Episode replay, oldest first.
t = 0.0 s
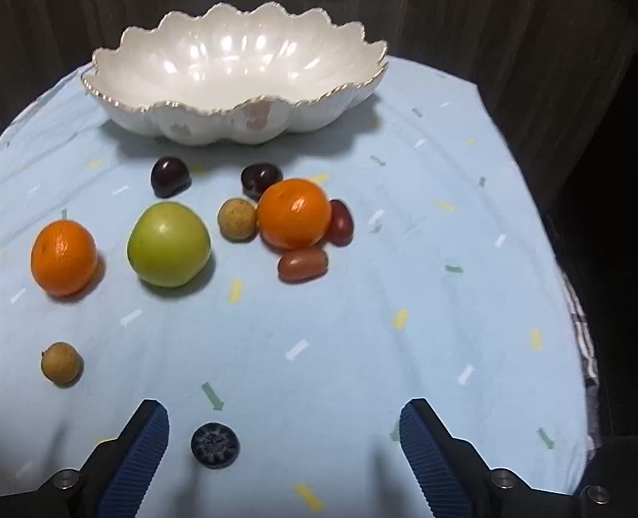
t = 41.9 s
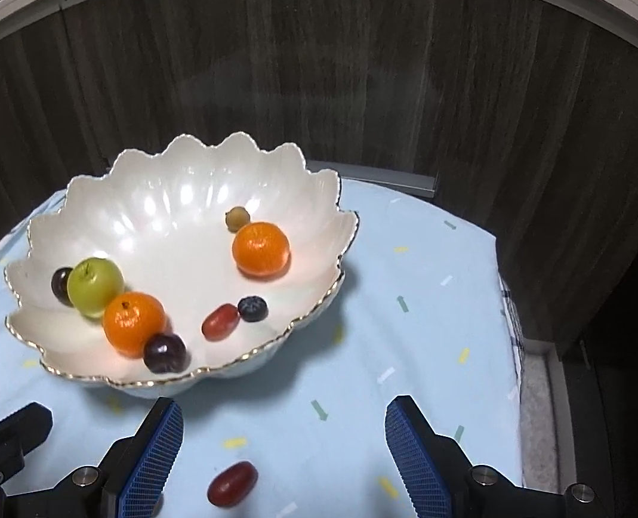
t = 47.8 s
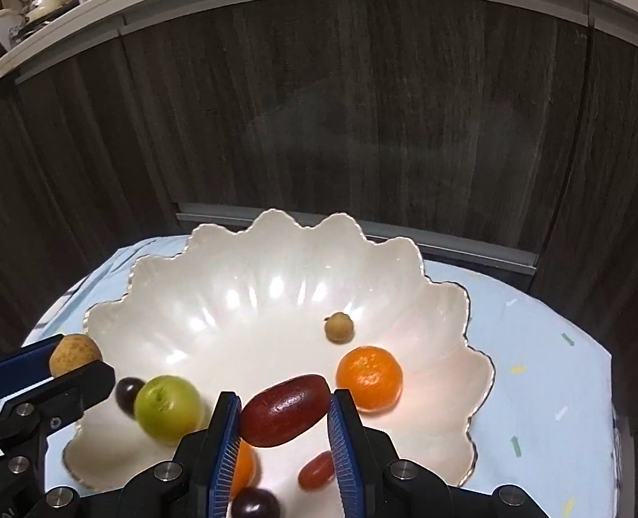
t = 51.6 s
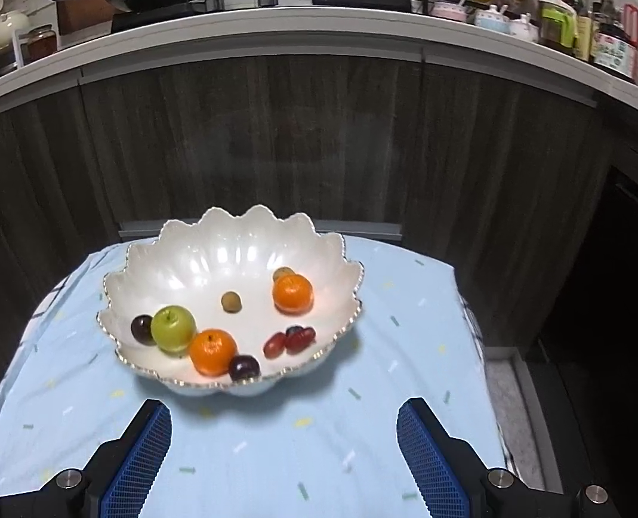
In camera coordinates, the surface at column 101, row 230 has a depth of 70.6 cm.
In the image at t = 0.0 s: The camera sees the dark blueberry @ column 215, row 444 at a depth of 14.5 cm.
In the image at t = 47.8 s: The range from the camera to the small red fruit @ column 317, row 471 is 19.8 cm.
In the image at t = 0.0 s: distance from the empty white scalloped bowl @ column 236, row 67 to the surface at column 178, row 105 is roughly 21.3 cm
